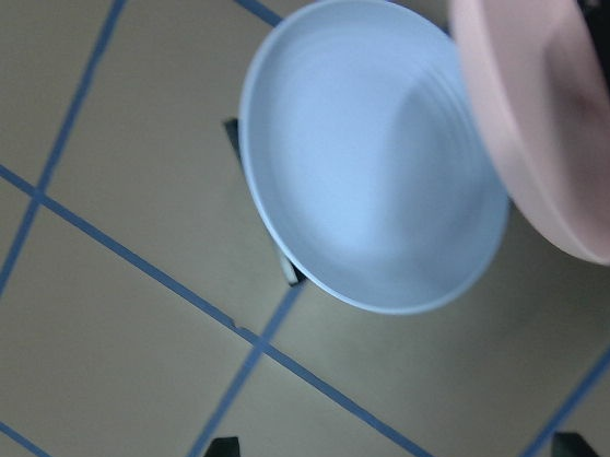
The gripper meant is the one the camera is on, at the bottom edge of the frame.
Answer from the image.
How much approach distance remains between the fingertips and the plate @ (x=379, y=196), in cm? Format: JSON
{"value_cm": 23.3}
